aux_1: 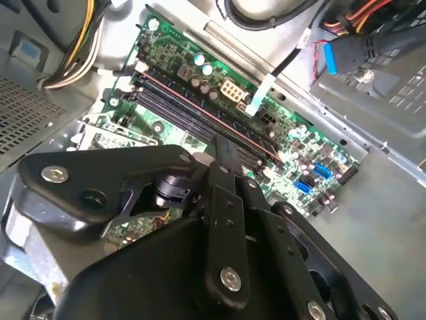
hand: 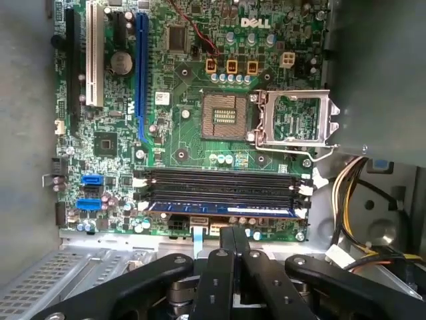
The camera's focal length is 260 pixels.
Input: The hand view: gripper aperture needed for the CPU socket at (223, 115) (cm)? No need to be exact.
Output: 4 cm
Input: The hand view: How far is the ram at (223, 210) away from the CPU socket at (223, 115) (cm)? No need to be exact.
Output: 9 cm
